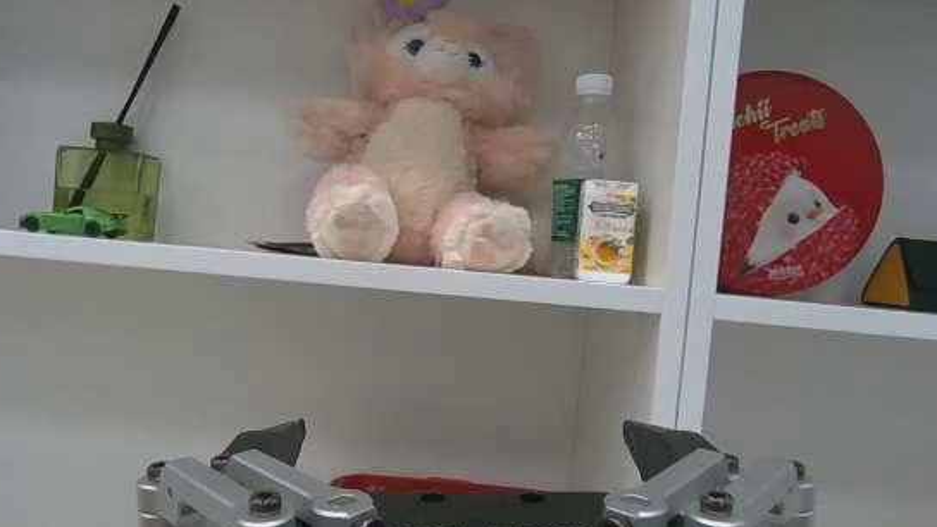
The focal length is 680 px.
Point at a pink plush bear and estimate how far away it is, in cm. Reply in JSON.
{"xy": [431, 136], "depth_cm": 59.7}
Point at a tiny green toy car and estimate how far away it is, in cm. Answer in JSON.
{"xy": [80, 221], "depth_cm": 50.6}
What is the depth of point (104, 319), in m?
0.72
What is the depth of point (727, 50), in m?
0.47
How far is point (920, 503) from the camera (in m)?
0.72
